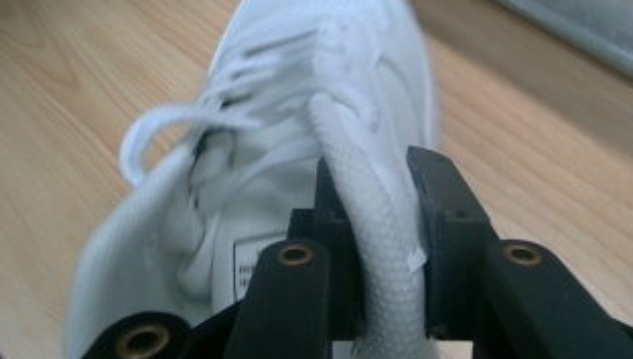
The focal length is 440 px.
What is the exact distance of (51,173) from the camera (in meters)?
0.233

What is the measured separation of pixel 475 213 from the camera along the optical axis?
0.078 metres

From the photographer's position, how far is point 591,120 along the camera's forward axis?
0.215 m

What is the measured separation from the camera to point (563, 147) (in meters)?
0.211

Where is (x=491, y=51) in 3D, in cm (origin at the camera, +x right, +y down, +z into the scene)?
(9.8, -7.1, 23.7)

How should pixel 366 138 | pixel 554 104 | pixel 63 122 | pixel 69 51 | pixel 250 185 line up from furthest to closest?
pixel 69 51 → pixel 63 122 → pixel 554 104 → pixel 250 185 → pixel 366 138

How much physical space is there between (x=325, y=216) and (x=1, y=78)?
264 millimetres

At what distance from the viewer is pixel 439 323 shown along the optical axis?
0.256 ft

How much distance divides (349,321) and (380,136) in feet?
0.150

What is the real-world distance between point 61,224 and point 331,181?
7.12 inches

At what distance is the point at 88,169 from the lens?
0.761 ft

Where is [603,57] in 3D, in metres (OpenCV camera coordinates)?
(0.155, -0.066, 0.224)

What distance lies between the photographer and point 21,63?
265 mm

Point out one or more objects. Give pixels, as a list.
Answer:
- sneaker (321, 47)

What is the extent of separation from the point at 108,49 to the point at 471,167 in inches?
8.52

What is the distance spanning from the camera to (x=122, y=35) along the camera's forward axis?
0.266 m

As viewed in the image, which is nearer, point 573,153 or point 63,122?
point 573,153

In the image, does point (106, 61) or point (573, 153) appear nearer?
point (573, 153)
